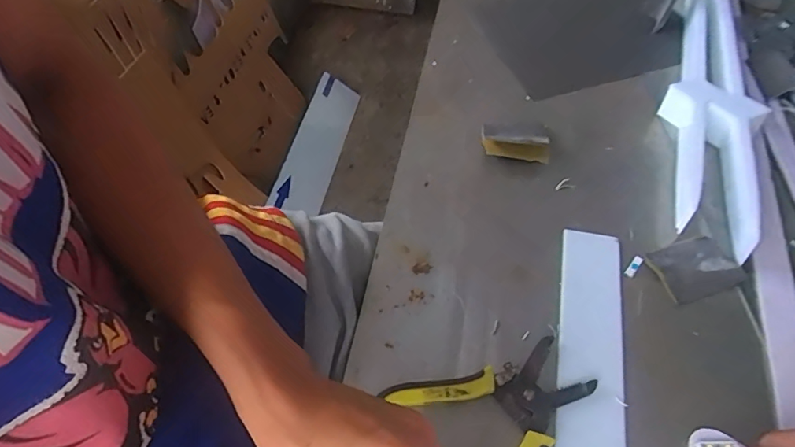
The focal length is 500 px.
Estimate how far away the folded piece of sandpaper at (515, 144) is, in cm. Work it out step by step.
Edge pixels: (481, 137), (550, 145)
Real size: about 7.3 cm
Size in the image = sqrt((550 - 481)^2 + (145 - 137)^2) = 69 px
Distance = focal length * real size / size in the image = 500 * 7.3 / 69 = 52.9 cm
